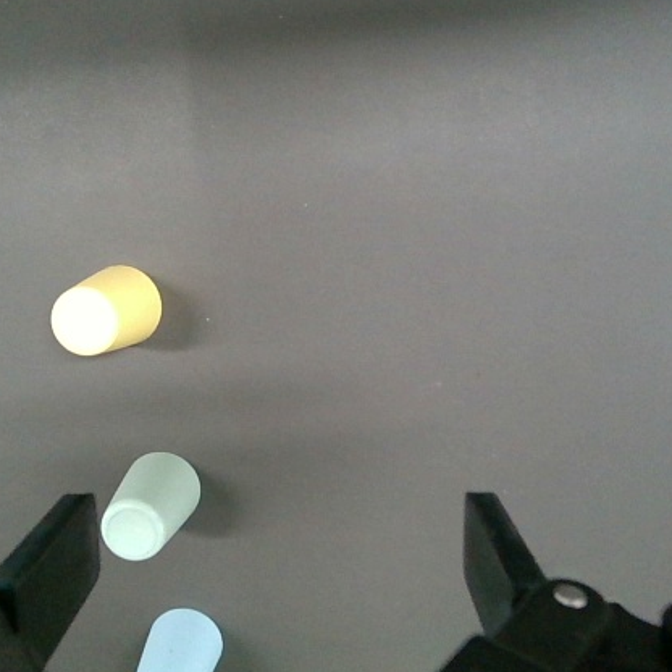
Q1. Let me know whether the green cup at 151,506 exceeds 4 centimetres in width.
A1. yes

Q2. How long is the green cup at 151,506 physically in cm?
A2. approx. 11 centimetres

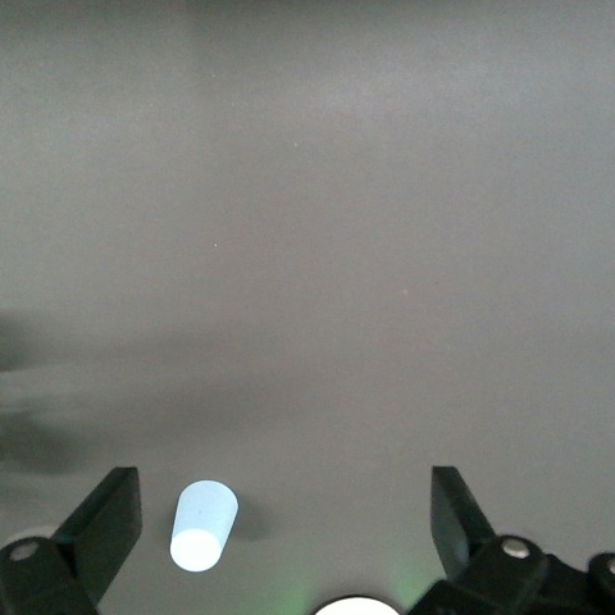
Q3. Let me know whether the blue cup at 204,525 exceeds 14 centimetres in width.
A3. no

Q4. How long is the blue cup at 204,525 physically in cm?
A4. approx. 11 centimetres

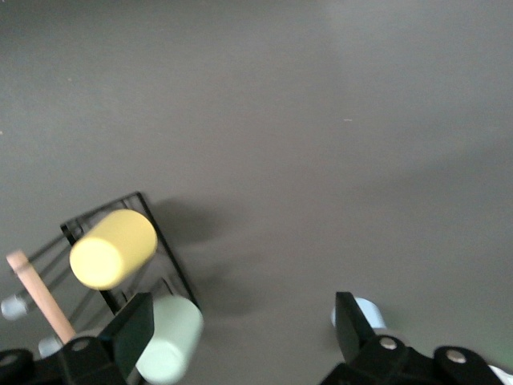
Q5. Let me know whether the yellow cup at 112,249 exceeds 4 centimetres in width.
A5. yes

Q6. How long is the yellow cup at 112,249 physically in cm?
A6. approx. 10 centimetres

